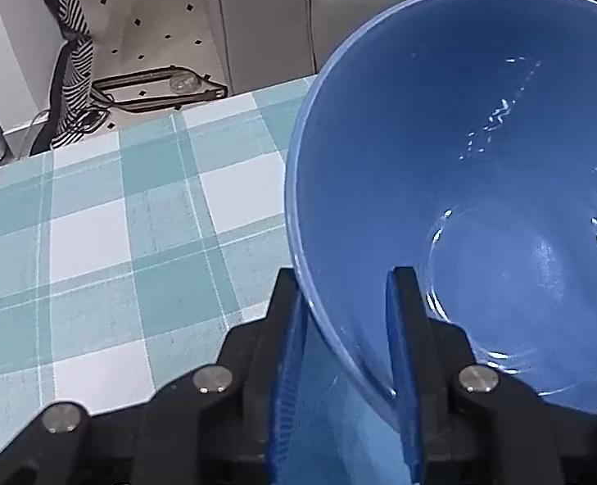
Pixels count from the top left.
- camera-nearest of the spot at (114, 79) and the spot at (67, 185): The spot at (67, 185).
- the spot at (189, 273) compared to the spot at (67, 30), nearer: The spot at (189, 273).
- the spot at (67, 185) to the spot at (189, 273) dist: 18.3 cm.
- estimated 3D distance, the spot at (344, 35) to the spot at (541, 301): 94.5 cm.
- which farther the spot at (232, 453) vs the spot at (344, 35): The spot at (344, 35).
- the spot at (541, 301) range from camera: 17.9 cm.
